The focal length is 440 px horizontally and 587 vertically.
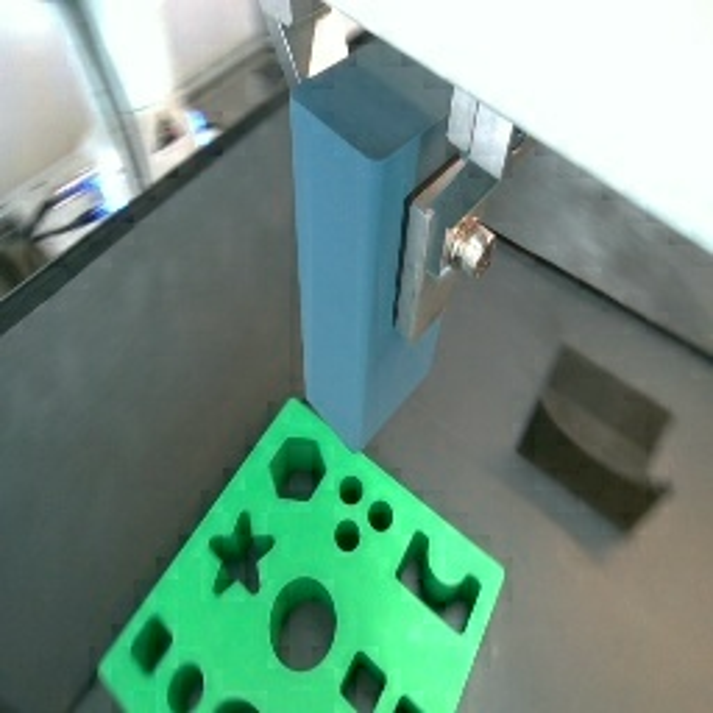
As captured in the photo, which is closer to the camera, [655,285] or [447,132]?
[447,132]

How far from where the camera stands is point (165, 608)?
34.6cm

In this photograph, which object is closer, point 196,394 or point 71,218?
point 196,394

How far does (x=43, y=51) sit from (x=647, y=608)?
982mm

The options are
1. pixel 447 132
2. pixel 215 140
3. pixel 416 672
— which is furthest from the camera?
pixel 215 140

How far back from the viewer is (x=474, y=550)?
0.365m

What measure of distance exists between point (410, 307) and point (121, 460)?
337 millimetres

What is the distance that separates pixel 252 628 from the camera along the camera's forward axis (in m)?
0.338

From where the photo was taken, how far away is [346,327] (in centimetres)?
14.3

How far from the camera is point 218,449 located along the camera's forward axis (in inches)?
17.03

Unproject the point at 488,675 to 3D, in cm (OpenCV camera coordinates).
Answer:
(11.9, 20.0, 36.5)

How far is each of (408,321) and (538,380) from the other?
1.386 feet

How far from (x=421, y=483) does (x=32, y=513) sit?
0.344 metres

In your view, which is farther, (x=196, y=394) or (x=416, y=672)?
(x=196, y=394)

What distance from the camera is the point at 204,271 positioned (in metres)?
0.428

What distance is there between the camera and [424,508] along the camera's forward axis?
383 mm

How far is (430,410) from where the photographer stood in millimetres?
489

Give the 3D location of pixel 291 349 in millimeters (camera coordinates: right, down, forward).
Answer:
(-63, -8, 482)

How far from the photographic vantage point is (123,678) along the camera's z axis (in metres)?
0.323

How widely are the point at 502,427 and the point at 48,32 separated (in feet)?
2.690

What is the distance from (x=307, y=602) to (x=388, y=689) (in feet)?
0.329

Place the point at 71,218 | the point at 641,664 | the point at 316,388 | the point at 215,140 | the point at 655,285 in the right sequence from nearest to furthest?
the point at 316,388, the point at 641,664, the point at 215,140, the point at 655,285, the point at 71,218

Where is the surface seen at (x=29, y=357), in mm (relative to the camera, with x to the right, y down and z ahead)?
(-254, -1, 344)
